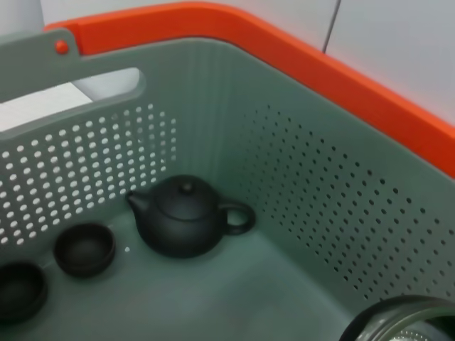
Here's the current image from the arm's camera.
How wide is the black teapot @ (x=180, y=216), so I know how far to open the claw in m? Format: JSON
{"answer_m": 0.088}
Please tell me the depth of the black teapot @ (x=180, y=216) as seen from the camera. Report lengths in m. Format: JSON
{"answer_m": 0.369}
